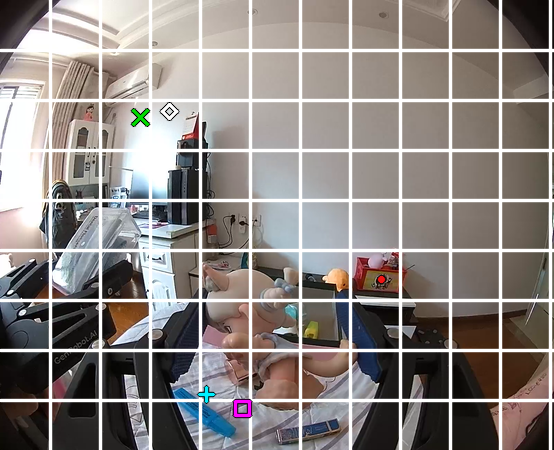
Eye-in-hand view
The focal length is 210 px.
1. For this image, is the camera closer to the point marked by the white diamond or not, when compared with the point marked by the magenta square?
Nope.
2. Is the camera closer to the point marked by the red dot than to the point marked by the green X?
Yep.
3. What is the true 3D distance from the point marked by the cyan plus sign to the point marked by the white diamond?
Roughly 2.11 m.
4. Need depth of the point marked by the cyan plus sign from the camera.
Roughly 0.24 m.
